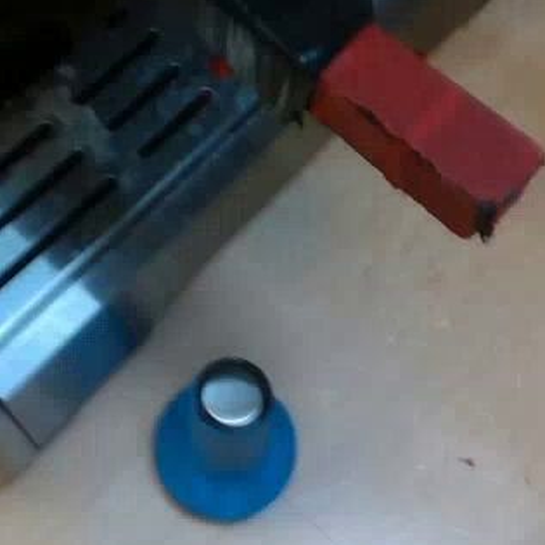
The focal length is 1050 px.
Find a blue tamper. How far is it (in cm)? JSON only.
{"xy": [225, 445], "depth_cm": 32.1}
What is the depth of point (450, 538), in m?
0.371
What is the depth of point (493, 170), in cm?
21.1
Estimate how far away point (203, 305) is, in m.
0.402
